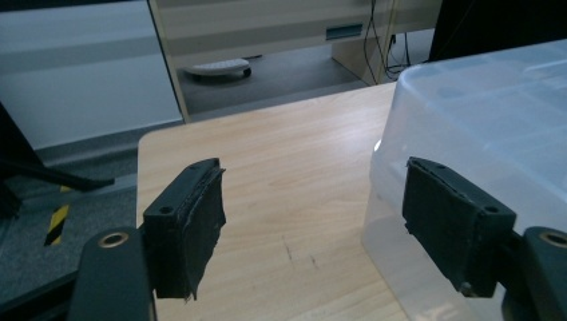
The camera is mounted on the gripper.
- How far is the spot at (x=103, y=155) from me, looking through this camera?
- around 1.36m
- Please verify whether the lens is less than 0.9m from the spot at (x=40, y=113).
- no
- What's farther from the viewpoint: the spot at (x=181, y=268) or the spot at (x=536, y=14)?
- the spot at (x=536, y=14)
